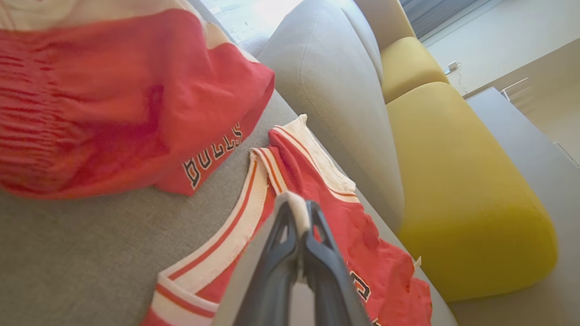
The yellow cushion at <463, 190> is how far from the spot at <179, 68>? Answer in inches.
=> 35.2
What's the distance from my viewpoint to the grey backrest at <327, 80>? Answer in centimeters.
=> 65.8
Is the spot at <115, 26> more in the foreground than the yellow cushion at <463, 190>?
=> Yes.
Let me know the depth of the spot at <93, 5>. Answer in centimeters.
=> 12.3
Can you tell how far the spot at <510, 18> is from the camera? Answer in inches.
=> 85.8
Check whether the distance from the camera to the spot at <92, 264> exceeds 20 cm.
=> No.
